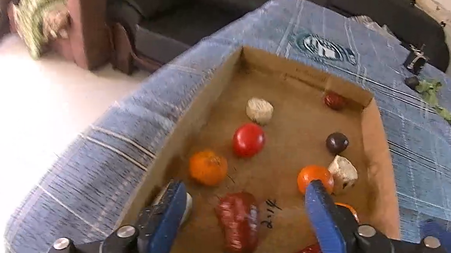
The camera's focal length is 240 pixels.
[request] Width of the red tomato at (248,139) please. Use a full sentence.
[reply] Edge to edge, the red tomato at (248,139) spans 1.2 inches.
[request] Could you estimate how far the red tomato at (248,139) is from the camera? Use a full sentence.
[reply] As far as I can tell, the red tomato at (248,139) is 8.3 inches from the camera.
